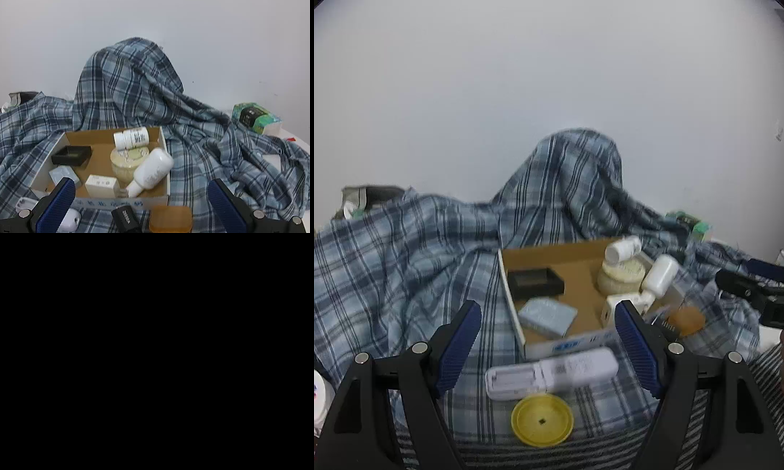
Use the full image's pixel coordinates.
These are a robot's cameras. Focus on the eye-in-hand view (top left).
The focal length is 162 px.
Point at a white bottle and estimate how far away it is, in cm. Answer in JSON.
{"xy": [151, 167], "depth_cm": 22.6}
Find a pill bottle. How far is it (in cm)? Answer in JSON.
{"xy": [131, 138], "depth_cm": 26.8}
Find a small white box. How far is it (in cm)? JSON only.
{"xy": [101, 185], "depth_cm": 22.2}
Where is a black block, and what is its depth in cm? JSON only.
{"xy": [126, 220], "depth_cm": 19.1}
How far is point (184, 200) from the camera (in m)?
0.239
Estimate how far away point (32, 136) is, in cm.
37.1
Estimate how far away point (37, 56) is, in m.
0.481
